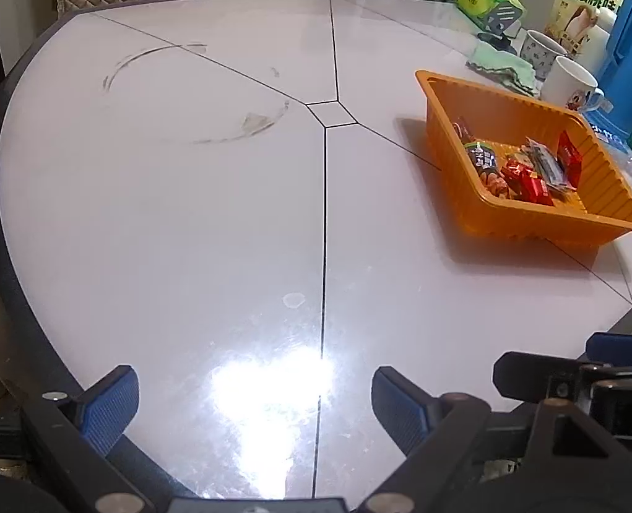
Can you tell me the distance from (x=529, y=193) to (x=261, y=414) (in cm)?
36.5

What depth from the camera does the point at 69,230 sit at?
1.120ft

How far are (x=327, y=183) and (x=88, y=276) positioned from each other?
234 millimetres

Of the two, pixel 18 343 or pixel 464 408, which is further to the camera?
pixel 18 343

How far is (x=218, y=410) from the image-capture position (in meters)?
0.29

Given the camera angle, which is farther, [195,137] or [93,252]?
[195,137]

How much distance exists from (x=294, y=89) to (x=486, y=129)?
0.807 ft

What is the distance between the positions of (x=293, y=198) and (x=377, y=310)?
12.9cm

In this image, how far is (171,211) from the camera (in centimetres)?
37.7

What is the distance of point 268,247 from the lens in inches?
14.85

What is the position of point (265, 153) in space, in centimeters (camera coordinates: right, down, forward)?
(-4.8, -10.2, 44.7)

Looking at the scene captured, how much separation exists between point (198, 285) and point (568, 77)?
64.3 centimetres

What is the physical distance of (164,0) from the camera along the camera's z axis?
2.077ft

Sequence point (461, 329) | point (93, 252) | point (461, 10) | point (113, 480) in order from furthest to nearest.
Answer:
1. point (461, 10)
2. point (461, 329)
3. point (93, 252)
4. point (113, 480)

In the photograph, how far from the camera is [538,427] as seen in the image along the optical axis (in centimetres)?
8.0

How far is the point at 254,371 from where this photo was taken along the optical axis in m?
0.31

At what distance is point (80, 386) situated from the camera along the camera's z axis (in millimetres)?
271

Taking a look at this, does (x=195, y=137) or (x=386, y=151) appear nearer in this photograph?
(x=195, y=137)

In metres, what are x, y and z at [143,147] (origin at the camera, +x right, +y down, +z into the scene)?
(-0.165, -0.106, 0.416)

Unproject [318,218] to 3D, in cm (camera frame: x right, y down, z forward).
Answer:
(0.2, -3.3, 40.9)

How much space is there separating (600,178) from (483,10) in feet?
1.70

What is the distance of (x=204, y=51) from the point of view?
54.8cm

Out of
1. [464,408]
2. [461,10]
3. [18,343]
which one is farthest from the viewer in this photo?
[461,10]
